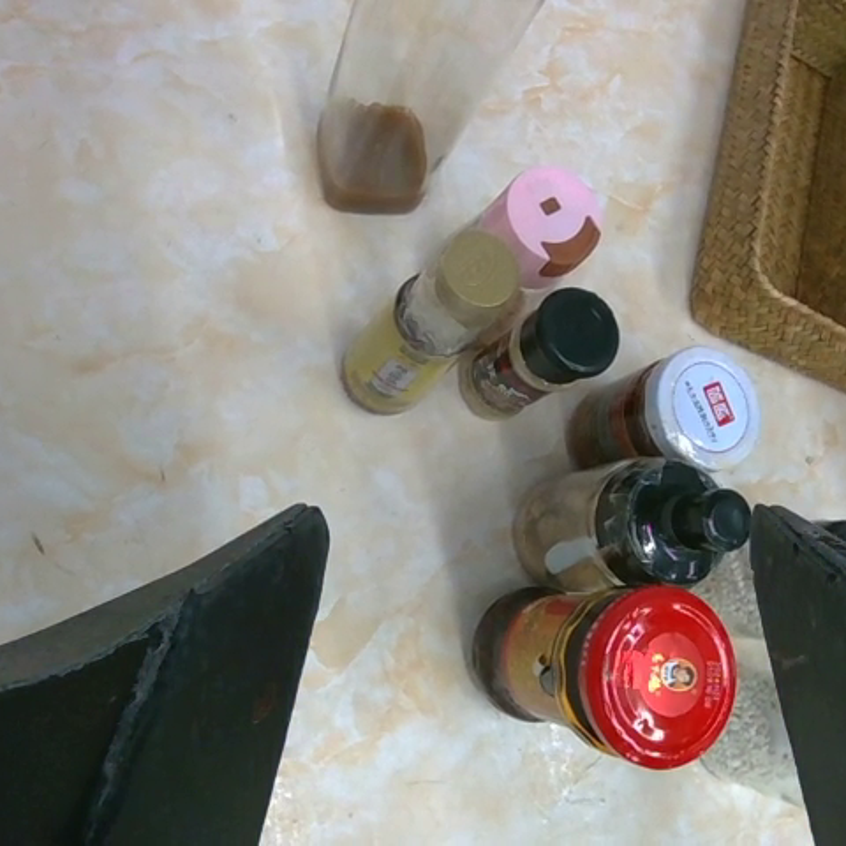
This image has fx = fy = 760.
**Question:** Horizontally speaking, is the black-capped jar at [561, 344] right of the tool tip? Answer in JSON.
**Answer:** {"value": true}

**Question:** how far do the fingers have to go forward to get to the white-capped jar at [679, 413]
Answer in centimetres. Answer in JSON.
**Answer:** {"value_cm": 15.2}

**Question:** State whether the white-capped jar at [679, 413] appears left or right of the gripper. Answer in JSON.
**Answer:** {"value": "right"}

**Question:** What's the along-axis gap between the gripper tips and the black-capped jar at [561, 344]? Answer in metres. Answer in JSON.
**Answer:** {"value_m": 0.156}

